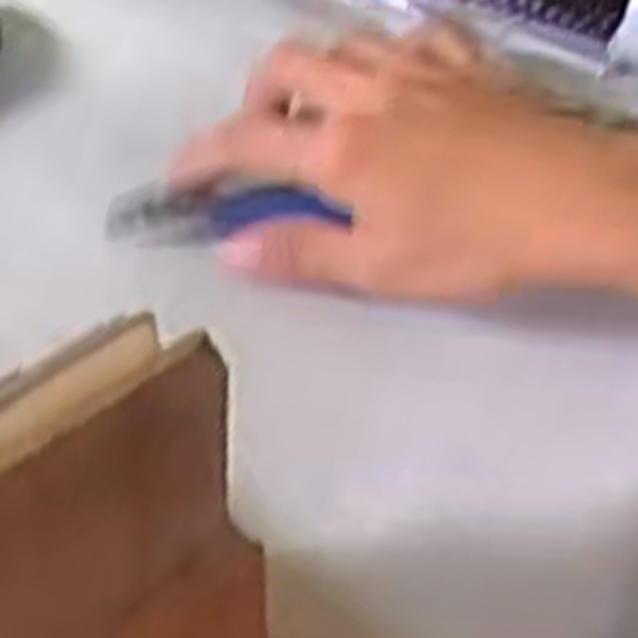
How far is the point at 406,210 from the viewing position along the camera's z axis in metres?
0.480

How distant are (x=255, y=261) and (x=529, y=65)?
0.129 metres

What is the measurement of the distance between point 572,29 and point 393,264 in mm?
154

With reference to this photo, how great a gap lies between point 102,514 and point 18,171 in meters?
0.228

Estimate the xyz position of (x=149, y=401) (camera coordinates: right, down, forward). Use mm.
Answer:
(-36, 18, 354)

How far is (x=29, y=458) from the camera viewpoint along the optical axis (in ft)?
1.108

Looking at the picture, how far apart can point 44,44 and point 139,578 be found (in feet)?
0.902

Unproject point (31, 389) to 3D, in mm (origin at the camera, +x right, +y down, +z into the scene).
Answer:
(-61, 15, 349)

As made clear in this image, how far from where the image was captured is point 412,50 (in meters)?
0.527

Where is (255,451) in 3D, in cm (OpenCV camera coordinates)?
(-1.9, 3.9, 49.6)

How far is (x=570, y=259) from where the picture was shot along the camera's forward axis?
47.0 cm

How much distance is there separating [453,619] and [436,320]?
0.307 feet

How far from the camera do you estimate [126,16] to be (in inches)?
24.25

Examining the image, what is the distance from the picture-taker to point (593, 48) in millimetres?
591

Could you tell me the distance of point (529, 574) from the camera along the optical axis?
482 millimetres

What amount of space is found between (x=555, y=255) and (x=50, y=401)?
0.578 feet

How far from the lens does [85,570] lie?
375 mm

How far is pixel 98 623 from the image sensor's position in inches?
15.31
